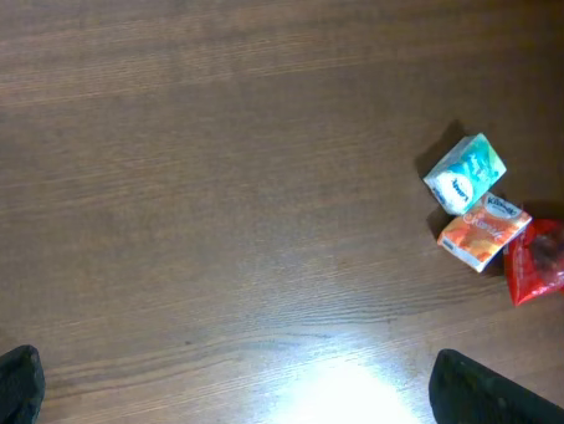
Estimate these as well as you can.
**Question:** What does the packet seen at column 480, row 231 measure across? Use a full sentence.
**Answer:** The width across the packet seen at column 480, row 231 works out to 4.6 centimetres.

